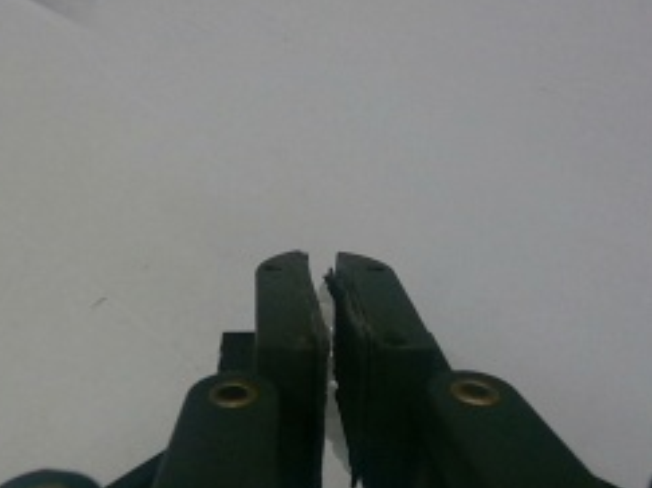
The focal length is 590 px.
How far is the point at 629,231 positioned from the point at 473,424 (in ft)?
0.54

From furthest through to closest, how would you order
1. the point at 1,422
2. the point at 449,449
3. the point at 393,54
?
the point at 393,54
the point at 1,422
the point at 449,449

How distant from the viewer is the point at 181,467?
59 mm

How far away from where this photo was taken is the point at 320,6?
0.928 ft

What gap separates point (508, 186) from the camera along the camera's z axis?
0.715ft

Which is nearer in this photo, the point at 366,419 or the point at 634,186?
the point at 366,419

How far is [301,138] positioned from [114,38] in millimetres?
113

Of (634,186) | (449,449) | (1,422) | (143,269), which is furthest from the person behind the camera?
(634,186)

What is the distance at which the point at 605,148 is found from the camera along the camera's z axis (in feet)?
0.75

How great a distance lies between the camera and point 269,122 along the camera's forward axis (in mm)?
237

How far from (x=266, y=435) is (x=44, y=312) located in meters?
0.15

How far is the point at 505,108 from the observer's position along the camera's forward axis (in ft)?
0.79

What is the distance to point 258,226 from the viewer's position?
20.6 cm

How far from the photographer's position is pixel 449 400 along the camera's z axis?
0.07 metres

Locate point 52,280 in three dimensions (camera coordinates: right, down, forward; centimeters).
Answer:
(-9.4, 1.2, 19.3)

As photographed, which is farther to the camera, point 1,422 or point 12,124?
point 12,124

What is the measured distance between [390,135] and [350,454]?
0.547ft

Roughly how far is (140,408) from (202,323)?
3.3cm

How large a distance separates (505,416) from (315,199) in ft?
0.50

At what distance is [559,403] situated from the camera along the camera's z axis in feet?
0.56

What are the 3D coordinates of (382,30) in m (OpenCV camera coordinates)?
(0.025, -0.096, 0.271)

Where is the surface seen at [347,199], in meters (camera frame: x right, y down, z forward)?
(0.007, -0.016, 0.214)

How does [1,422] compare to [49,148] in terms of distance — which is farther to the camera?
[49,148]
